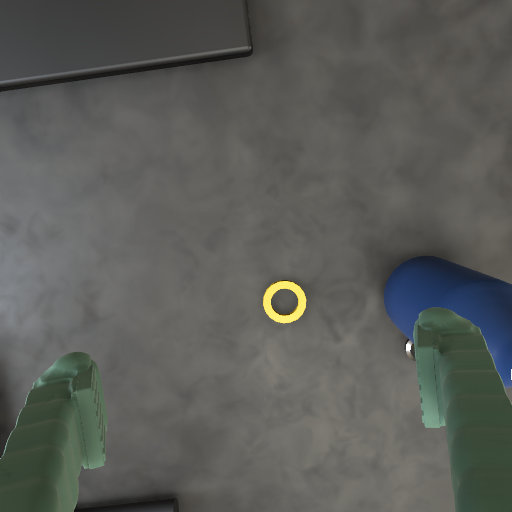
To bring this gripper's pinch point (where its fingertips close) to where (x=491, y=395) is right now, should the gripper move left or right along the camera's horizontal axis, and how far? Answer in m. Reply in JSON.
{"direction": "right", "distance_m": 0.067}

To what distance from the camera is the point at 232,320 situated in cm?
46.5

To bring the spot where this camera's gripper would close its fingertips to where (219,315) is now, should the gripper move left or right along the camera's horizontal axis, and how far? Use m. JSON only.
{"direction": "left", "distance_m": 0.036}

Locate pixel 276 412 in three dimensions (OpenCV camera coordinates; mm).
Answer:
(20, 152, 476)

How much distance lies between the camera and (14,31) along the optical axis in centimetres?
41.3

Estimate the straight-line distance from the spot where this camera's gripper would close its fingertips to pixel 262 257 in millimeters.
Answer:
236

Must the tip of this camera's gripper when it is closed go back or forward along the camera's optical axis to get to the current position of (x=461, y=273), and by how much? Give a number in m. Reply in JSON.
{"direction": "forward", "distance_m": 0.123}

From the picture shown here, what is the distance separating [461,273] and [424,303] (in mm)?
35

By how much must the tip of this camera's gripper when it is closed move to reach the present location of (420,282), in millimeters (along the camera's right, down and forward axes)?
(126, -33, 151)

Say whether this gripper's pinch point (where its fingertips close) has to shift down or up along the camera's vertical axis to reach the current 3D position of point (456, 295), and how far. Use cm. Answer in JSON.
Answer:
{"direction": "up", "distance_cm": 2.8}

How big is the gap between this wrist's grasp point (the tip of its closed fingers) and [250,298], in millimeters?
235

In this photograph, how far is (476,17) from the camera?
1.401 ft

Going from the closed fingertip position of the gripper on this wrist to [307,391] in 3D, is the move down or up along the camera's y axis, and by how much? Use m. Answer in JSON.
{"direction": "down", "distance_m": 0.077}

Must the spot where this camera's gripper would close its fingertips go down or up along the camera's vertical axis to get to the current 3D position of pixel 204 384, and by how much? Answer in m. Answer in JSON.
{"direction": "down", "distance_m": 0.070}

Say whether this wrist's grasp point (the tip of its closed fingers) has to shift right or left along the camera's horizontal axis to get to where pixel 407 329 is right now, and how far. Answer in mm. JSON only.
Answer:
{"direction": "right", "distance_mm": 117}

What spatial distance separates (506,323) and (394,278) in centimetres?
15.3

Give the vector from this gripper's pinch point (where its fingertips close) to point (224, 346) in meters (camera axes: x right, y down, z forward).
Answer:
(-0.031, 0.033, 0.241)

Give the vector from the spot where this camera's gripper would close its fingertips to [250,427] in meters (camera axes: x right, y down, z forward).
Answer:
(-0.007, 0.113, 0.251)

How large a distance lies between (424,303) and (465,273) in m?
0.04

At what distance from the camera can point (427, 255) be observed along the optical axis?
45.4 cm
